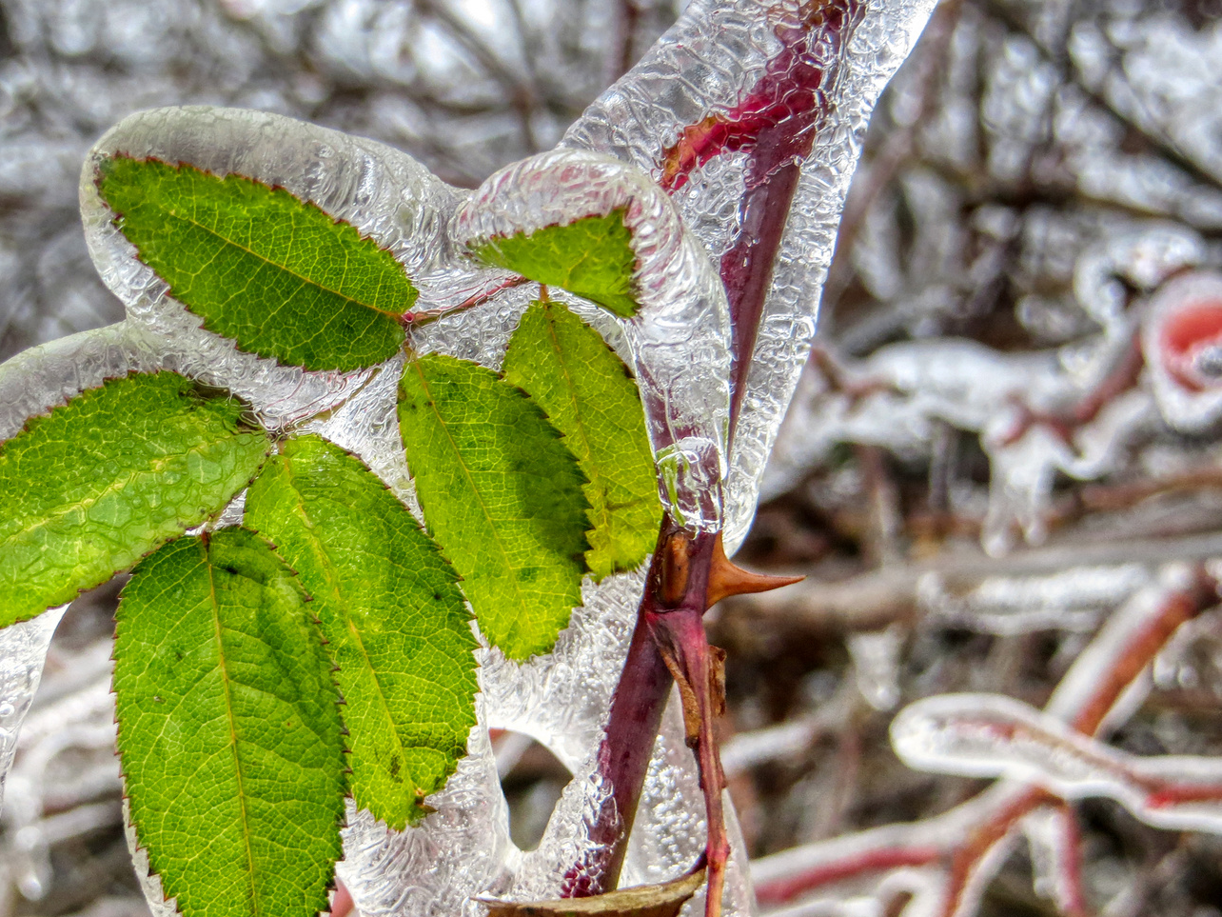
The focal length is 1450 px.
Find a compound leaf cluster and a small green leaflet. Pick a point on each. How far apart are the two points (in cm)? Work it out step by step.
Compound leaf cluster: pixel (314, 541), depth ≈ 7.7 cm
Small green leaflet: pixel (233, 750), depth ≈ 7.4 cm
Offset in the image plane ≈ 1.1 cm
Depth offset = 7.7 − 7.4 = 0.3 cm
Total distance = √(offset in the image plane² + depth offset²) = √(1.1² + 0.3²) = 1.1 cm
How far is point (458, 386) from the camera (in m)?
0.079
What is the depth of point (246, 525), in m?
0.078
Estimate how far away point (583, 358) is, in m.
0.077
